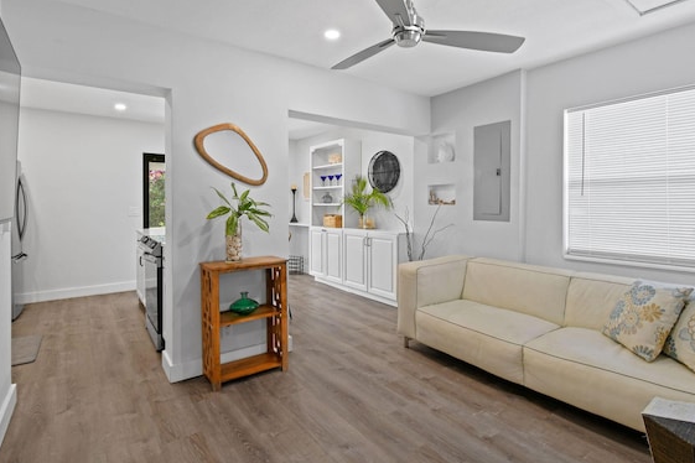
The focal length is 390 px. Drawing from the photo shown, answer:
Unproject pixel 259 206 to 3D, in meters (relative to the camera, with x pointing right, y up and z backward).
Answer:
(-0.73, 0.21, -3.23)

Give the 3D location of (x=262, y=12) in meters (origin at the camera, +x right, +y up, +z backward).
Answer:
(-0.57, 1.45, -2.58)

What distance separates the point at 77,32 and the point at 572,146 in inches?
154

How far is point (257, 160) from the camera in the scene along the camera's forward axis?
323 centimetres

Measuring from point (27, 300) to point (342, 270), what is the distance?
4.19 m

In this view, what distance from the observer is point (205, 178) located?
9.76 ft

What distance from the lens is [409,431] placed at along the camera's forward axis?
7.39 ft

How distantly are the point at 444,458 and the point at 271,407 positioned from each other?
1.12 metres

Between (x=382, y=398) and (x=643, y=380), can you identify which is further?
(x=382, y=398)

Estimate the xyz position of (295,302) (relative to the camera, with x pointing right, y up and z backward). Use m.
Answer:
(-0.69, -0.94, -5.11)

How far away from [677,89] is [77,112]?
21.5 ft

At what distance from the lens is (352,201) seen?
5774 millimetres

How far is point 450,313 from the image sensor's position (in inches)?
127

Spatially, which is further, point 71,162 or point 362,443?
point 71,162

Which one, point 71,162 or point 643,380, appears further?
point 71,162

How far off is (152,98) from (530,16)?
396cm

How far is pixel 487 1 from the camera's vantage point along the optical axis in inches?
96.3

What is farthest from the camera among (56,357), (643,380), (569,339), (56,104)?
(56,104)

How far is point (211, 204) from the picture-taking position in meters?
3.01

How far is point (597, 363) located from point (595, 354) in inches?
3.7

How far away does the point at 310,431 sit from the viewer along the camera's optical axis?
2.26 m

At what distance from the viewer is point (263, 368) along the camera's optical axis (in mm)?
3005

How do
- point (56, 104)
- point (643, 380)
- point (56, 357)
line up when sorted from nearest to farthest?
point (643, 380) → point (56, 357) → point (56, 104)
